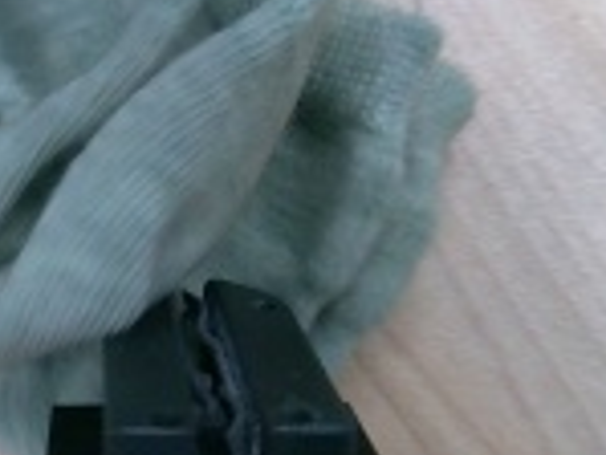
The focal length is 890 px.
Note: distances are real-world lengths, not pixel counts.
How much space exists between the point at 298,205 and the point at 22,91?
0.116ft

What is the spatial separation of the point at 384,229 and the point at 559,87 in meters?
0.034

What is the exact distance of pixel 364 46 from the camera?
108 mm

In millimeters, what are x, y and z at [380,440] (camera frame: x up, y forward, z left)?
(-27, 115, -9)

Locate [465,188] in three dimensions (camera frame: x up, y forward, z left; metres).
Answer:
(0.005, 0.124, -0.020)

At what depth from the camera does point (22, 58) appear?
0.344ft

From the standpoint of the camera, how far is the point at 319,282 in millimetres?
104

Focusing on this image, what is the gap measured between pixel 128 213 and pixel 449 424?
5.5 centimetres

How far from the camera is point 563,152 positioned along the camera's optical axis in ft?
0.413

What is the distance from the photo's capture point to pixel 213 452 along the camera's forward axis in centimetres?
7.7

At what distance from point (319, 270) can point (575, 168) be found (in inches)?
1.61

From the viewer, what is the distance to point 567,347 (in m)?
0.119

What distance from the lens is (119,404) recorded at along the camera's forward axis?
0.072 meters

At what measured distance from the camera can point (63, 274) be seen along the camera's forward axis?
81 mm

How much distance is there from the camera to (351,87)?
0.349 feet

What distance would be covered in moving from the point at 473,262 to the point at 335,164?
2.7 centimetres

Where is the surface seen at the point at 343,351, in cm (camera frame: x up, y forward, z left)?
(-1.5, 11.2, -0.4)
